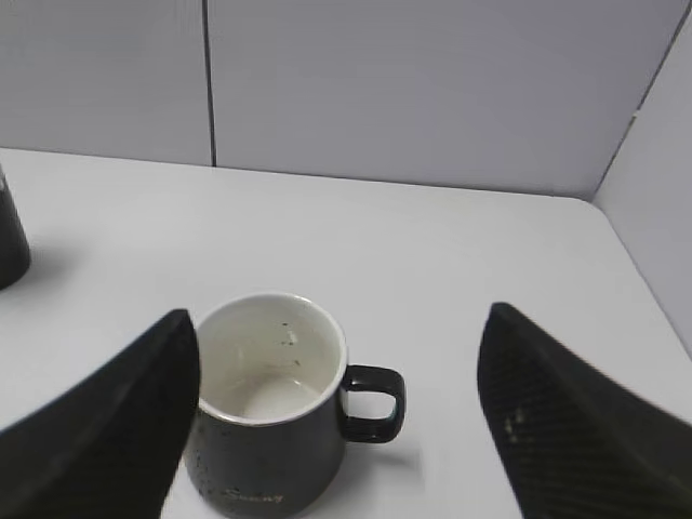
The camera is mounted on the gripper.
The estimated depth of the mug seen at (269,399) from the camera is 33 centimeters.
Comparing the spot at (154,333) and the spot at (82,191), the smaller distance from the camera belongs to the spot at (154,333).
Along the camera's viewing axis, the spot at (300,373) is 33 centimeters out.
